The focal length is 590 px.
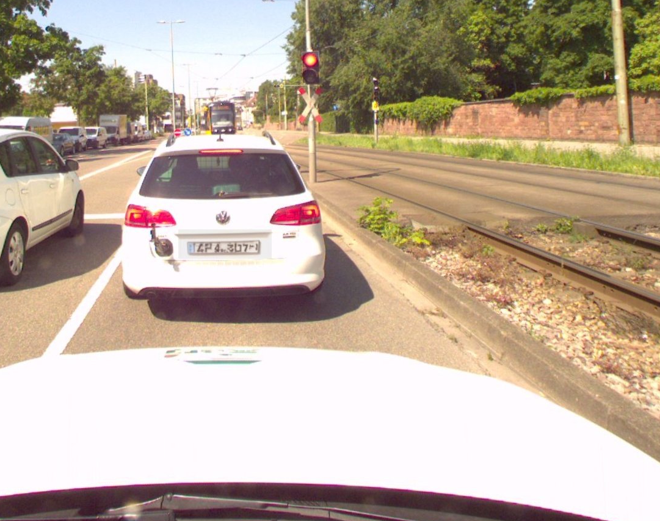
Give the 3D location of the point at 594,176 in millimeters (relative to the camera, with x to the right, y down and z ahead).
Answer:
(5463, -1897, 14020)

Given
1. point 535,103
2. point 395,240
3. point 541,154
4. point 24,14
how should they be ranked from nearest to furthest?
1. point 395,240
2. point 541,154
3. point 535,103
4. point 24,14

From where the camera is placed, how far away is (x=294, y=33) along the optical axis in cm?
5728

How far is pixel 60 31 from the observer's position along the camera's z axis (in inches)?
1310

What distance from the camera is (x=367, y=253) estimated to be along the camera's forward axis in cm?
725

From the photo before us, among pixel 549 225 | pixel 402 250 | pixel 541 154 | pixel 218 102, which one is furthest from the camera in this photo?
pixel 218 102

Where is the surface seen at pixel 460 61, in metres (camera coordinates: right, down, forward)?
(12.33, -18.90, 58.27)

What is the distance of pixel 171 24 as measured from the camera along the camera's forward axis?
44.4 meters

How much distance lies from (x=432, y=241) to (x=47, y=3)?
31562 mm

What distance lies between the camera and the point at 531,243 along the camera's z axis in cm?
801

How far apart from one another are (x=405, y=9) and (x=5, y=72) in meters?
32.5

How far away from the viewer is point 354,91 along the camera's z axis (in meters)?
52.2

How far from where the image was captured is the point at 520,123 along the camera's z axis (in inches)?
1176

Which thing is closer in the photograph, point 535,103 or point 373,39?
point 535,103

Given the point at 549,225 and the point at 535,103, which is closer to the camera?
the point at 549,225

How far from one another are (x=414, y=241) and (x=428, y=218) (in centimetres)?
55

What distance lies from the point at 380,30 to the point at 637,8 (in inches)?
1733

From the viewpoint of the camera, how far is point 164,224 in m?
4.69

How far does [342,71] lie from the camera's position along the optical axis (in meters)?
51.5

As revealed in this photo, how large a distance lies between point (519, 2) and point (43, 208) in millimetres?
85543

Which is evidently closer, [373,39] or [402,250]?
[402,250]

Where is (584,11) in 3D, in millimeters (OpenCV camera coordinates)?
(31477, -31171, 77835)

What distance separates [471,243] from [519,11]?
80337 mm
